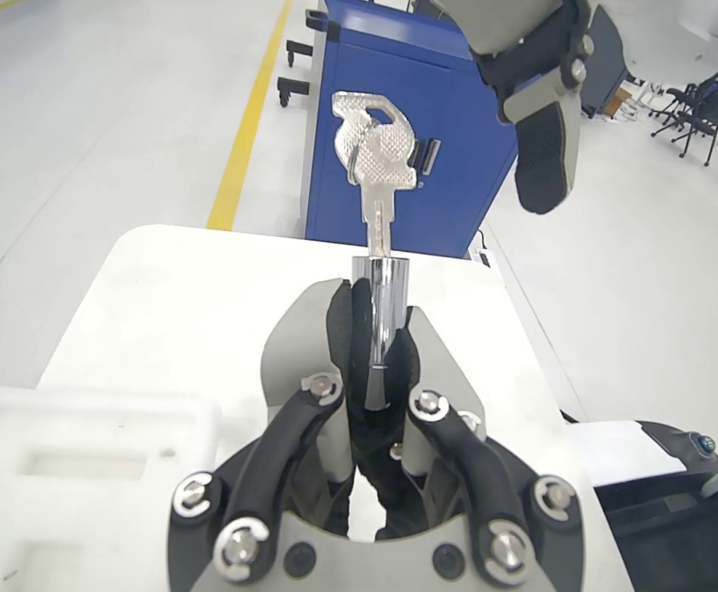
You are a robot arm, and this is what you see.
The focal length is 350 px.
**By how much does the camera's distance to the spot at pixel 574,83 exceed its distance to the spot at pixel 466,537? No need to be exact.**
63 mm

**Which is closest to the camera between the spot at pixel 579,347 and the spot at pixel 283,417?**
The spot at pixel 283,417

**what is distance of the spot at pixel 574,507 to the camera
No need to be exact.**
65 mm

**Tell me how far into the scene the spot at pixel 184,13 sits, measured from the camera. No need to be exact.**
3328 mm

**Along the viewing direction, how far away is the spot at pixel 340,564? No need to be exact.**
56 mm

